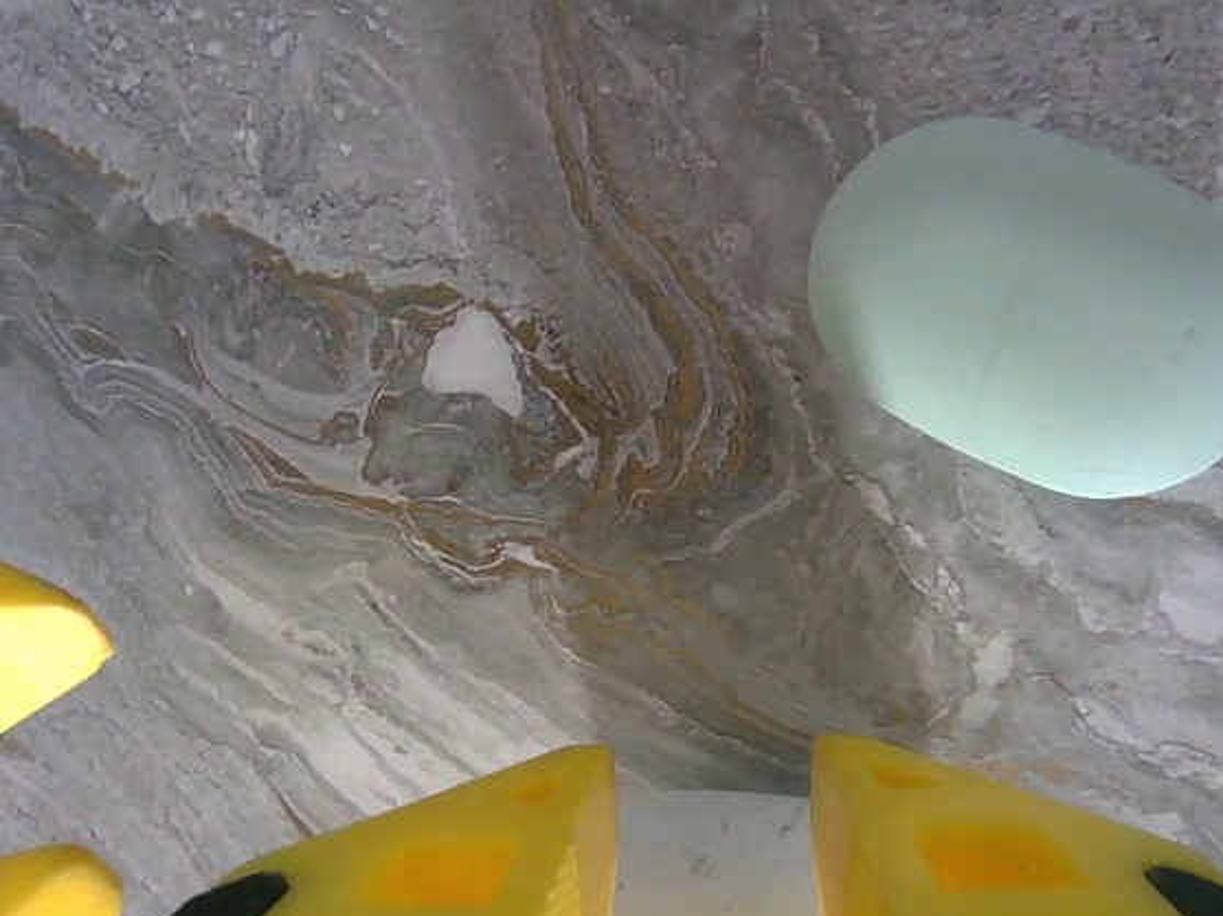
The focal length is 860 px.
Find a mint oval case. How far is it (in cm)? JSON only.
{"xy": [1046, 299], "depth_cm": 10.5}
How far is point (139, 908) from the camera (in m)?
0.206
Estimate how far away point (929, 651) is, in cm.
14.2
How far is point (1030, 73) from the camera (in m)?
0.126
